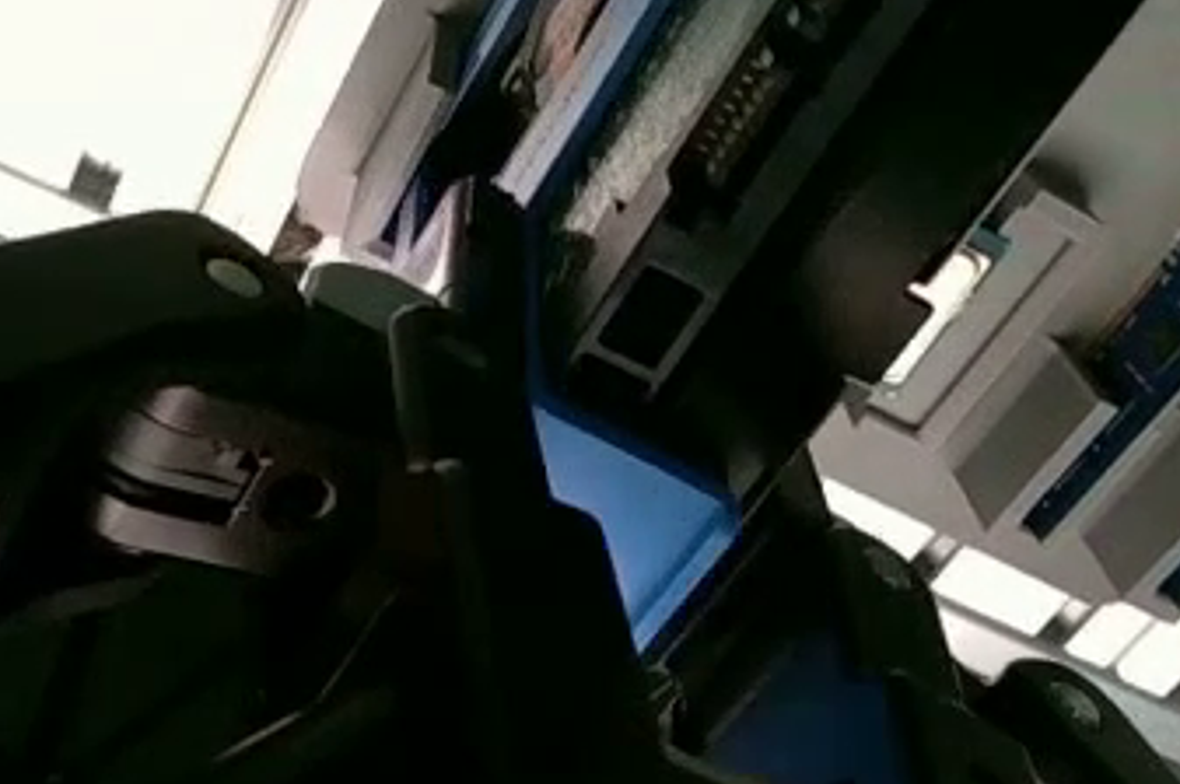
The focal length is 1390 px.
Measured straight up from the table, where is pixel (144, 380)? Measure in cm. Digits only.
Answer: 17.0
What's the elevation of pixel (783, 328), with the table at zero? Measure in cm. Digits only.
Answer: 14.9
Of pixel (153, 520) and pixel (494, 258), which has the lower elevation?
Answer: pixel (494, 258)
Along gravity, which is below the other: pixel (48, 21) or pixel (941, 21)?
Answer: pixel (48, 21)
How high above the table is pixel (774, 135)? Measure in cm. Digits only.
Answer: 14.4
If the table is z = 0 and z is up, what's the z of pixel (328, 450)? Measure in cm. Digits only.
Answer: 16.4
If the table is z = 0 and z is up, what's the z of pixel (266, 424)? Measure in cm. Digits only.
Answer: 16.6
